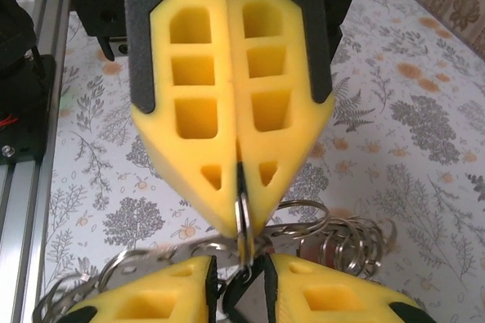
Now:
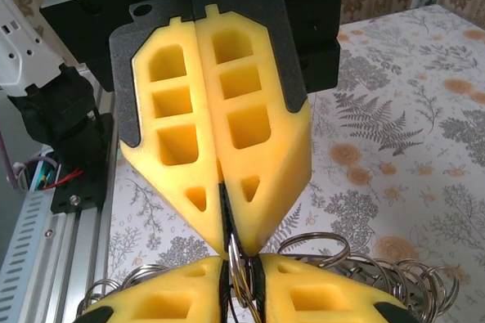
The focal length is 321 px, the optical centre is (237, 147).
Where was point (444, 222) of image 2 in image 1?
[385, 198]
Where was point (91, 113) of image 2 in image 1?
[28, 52]
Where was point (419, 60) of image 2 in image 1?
[378, 40]
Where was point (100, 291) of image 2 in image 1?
[38, 252]
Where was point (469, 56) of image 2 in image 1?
[422, 43]
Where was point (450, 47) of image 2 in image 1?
[406, 32]
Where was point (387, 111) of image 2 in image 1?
[344, 87]
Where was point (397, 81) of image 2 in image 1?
[357, 59]
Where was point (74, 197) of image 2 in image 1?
[6, 148]
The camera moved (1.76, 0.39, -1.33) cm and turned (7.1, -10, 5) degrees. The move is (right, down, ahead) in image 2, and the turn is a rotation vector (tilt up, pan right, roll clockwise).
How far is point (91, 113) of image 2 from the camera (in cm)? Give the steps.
Same point in image 1: (28, 52)
Lens distortion: small
Corrected for the turn = (28, 52) rotated by (-7.1, 10, -5) degrees = (99, 114)
Parallax in x = 99 − 91 = 8 px, too small to triangulate
Depth by eye ≈ 55.7 cm
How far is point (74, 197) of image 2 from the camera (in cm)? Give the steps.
Same point in image 1: (6, 148)
Lens distortion: small
Corrected for the turn = (6, 148) rotated by (-7.1, 10, -5) degrees = (83, 202)
Parallax in x = 83 − 74 = 9 px, too small to triangulate
Depth by eye ≈ 42.8 cm
